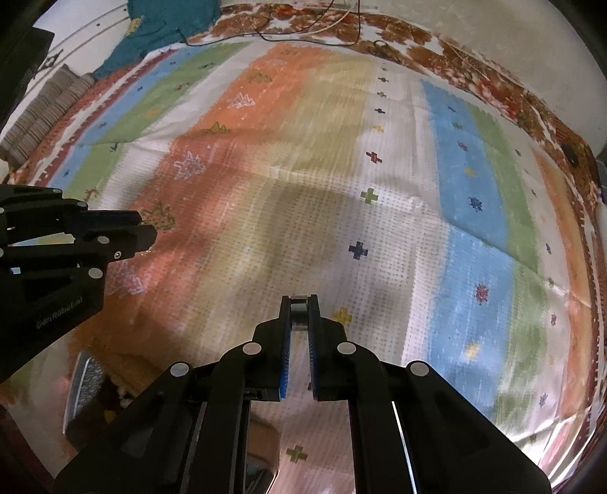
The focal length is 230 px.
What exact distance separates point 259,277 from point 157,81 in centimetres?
46.0

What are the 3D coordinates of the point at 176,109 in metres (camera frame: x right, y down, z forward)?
(-0.188, -0.207, 0.265)

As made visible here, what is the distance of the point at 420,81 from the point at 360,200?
38.7cm

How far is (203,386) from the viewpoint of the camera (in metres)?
0.06

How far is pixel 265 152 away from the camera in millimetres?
231

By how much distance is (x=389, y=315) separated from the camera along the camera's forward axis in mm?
172

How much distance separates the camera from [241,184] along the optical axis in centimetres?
21.7

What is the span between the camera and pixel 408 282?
0.18 m

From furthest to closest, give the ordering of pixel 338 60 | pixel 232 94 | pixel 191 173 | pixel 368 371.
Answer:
pixel 338 60 > pixel 232 94 > pixel 191 173 > pixel 368 371

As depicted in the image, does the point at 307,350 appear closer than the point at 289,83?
Yes

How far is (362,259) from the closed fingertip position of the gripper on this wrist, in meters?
0.08

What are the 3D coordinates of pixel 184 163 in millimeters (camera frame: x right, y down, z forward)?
(-131, -93, 224)

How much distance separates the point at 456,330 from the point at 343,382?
0.543 ft

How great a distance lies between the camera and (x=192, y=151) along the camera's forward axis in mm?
228

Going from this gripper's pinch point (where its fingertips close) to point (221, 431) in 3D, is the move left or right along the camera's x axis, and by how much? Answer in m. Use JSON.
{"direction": "left", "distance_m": 0.022}

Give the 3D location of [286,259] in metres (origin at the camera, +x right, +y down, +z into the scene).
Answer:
(-0.013, 0.009, 0.189)

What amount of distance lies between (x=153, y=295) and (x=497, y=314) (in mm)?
333

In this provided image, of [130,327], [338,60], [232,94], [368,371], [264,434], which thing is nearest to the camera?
[368,371]

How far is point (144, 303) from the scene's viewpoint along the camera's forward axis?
6.48 inches

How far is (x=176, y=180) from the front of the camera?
0.21 metres

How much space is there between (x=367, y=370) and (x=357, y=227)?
149 mm

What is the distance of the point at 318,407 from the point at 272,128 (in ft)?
0.93

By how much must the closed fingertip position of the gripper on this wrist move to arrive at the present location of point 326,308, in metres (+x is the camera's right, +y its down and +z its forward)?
(0.017, 0.010, 0.045)

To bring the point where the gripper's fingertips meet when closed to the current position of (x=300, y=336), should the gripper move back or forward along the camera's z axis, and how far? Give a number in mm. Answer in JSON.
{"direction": "forward", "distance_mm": 38}

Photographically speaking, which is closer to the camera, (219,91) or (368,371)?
(368,371)

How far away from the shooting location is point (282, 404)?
14.5 centimetres

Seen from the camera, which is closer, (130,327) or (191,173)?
(130,327)
